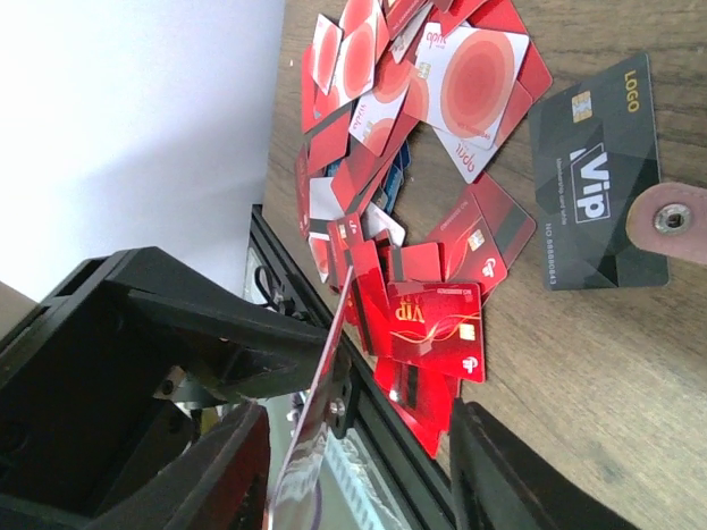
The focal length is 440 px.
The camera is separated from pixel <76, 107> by 53 centimetres.
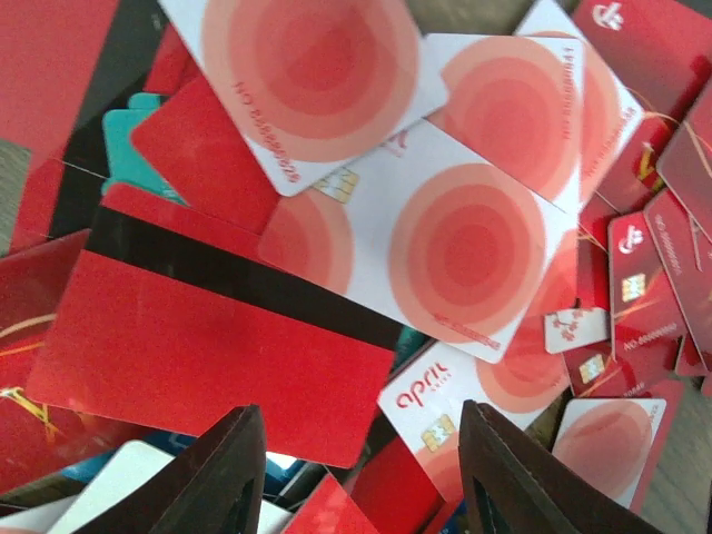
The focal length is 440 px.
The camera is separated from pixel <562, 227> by 14 centimetres.
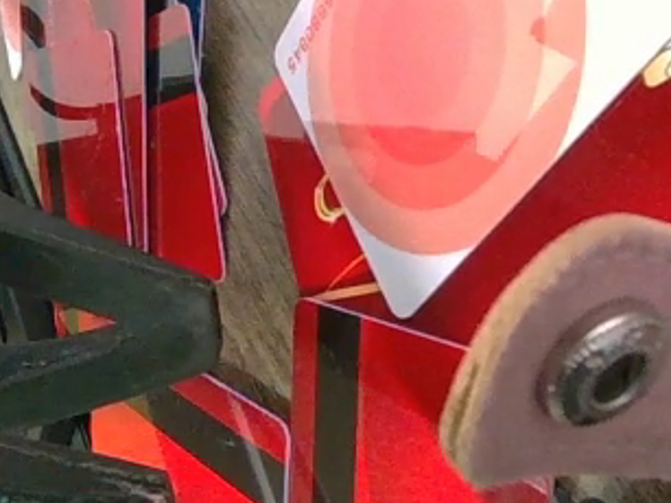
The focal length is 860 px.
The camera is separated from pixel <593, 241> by 5 centimetres.
